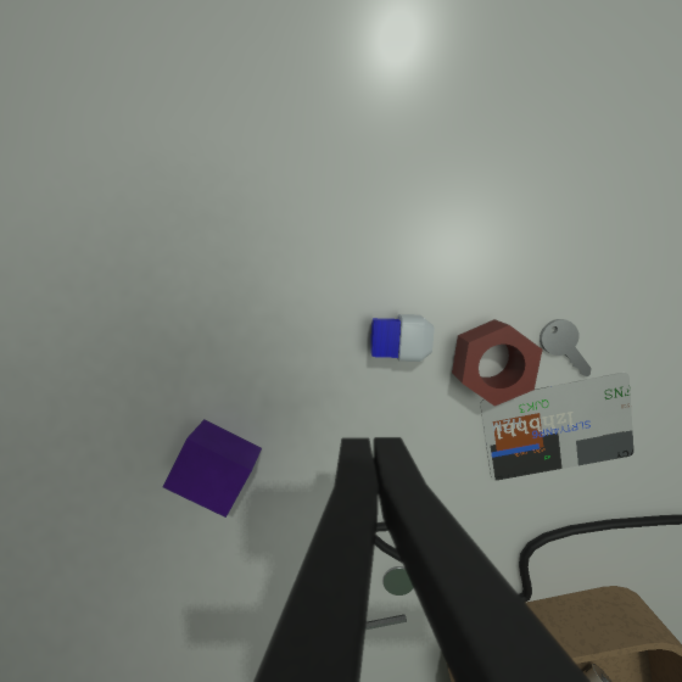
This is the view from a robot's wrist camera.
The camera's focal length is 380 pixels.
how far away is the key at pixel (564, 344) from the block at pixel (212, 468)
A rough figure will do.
approx 21 centimeters
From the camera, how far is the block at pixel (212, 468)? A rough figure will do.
Around 21 centimeters.
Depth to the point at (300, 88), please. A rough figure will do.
Estimated at 19 centimeters.
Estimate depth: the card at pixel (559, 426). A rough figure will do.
Looks like 22 centimeters.
